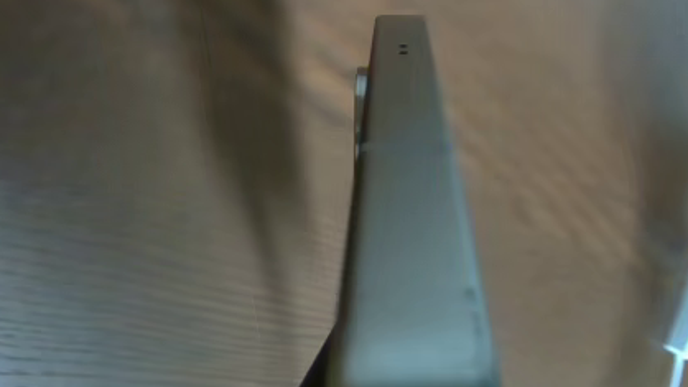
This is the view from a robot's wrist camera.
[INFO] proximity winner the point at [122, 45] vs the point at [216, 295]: point at [122, 45]
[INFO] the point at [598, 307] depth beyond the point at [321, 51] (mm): 230
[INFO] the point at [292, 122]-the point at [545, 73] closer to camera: point at [292, 122]
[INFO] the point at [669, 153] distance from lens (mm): 469
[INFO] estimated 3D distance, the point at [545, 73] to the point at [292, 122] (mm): 182
